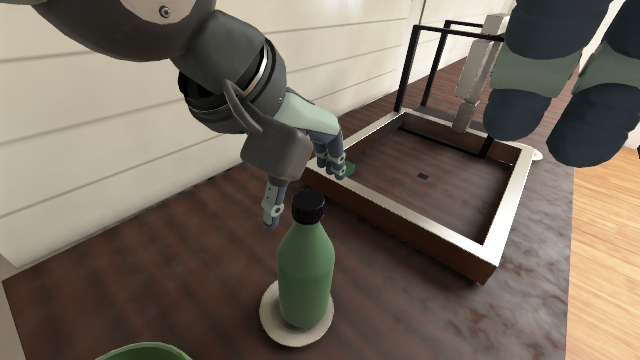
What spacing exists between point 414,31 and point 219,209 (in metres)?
0.705

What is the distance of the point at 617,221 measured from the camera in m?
1.969

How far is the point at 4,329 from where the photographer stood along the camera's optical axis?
0.539 m

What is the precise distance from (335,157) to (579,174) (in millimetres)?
3267

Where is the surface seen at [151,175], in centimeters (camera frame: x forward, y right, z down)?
(53.3, -34.0, -0.9)

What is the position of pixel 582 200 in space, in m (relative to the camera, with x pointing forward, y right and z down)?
(2.150, 2.137, 0.167)

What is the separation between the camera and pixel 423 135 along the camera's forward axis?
2.864 ft

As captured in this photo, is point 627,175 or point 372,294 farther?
point 627,175

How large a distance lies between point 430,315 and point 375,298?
0.280 feet

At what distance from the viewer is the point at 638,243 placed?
1.801 meters

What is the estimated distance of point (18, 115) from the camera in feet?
1.172

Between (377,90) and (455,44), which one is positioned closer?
(377,90)

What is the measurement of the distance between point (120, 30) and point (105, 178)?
19.40 inches

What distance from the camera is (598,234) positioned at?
6.062ft

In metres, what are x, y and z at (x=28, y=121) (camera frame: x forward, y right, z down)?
(0.367, -0.405, -0.081)

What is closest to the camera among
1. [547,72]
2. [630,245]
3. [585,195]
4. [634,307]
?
[547,72]

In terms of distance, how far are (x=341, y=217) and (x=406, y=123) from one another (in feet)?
1.672

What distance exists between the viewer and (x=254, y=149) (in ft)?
0.288

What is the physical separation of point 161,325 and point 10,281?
0.266 meters

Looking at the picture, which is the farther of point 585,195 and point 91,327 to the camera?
point 585,195

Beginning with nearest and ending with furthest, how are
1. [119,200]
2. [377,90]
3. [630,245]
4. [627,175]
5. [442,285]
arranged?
[442,285] → [119,200] → [377,90] → [630,245] → [627,175]

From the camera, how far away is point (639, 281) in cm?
155.5

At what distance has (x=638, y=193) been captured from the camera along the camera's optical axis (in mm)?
2275
